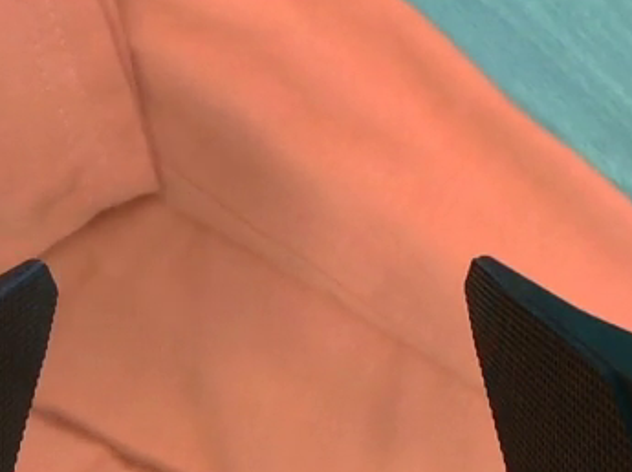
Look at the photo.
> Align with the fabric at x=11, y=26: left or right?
left
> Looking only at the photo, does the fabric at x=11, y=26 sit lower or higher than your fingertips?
higher
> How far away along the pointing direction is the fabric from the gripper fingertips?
roughly 6 centimeters
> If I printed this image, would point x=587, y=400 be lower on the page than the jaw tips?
yes
